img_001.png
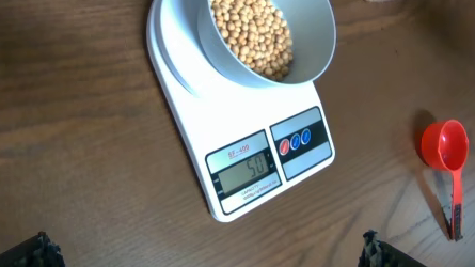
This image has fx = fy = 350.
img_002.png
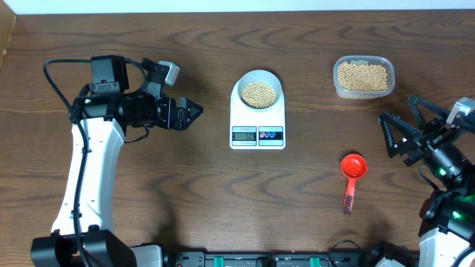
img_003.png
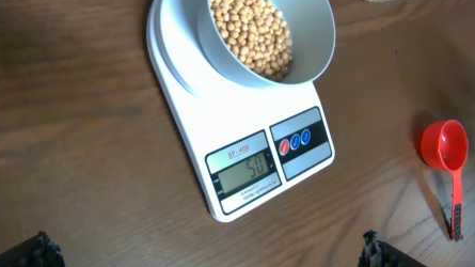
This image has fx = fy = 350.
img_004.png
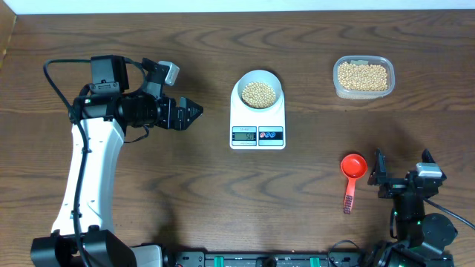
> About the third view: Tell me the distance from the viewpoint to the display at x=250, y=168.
0.313 metres
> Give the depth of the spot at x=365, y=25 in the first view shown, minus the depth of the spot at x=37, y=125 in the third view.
0.213 metres
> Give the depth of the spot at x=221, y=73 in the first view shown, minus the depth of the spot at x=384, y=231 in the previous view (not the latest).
-0.125 metres
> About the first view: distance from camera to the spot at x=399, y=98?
0.470 metres
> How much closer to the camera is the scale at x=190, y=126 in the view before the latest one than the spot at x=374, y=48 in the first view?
0.175 metres
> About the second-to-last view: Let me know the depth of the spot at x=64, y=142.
0.257 metres
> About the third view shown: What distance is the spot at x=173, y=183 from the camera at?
0.294 metres
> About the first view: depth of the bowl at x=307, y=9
0.317 metres
